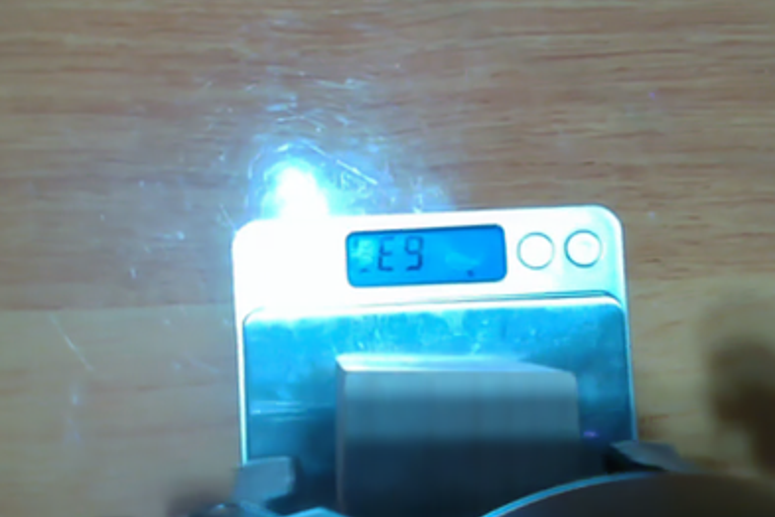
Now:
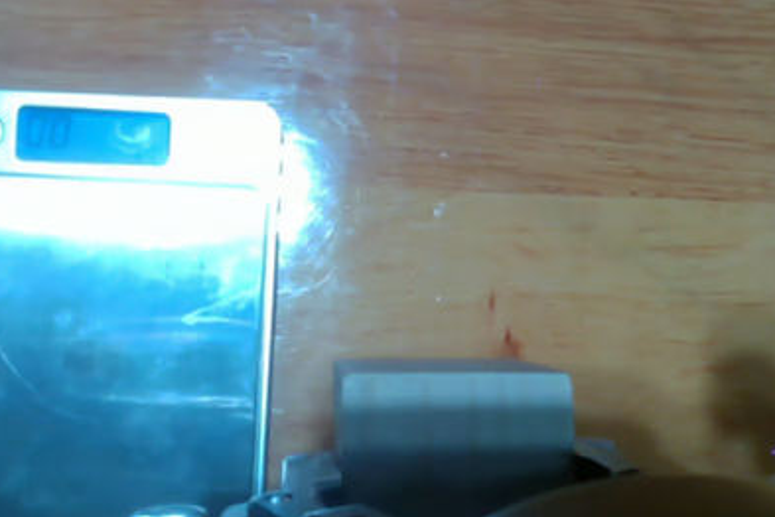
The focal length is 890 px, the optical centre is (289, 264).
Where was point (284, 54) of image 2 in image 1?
[601, 148]
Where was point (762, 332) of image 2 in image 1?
out of view
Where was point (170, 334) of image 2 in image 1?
hidden
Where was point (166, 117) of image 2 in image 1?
[499, 228]
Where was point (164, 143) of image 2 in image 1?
[500, 255]
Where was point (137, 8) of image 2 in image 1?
[442, 116]
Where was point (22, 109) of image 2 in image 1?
[350, 235]
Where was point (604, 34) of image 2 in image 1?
out of view
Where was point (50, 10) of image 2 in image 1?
[353, 127]
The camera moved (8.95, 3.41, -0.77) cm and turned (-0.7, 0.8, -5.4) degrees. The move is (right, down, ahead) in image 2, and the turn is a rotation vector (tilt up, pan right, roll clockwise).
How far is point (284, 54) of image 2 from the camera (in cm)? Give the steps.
Same point in image 1: (601, 148)
Lens distortion: small
Without the rotation = (601, 148) rotated by (0.7, -0.8, 5.4) degrees = (598, 167)
Disparity in x = 598 - 284 = 314 px
Pixels from centre = 598 - 289 = 309 px
Depth = (focal length × move right - pixels from centre × move ahead) / disparity = (890 × 8.95 - 309 × (-0.77)) / 314 = (7965.5 - (-237.93)) / 314 = 8203.43 / 314 = 26.1 cm
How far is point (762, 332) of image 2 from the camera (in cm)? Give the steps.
Same point in image 1: out of view, so can't triangulate
Depth ≈ 25.9 cm
